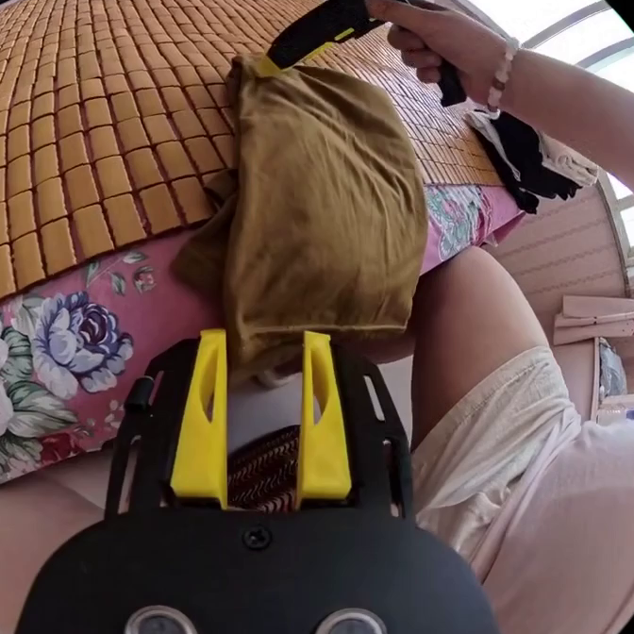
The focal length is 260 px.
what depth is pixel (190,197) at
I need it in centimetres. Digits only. 19.7
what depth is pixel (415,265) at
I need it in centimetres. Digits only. 31.7
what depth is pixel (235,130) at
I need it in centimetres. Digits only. 23.3
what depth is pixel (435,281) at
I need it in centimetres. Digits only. 46.8
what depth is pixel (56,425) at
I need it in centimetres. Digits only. 12.6
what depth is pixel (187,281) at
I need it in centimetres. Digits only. 19.1
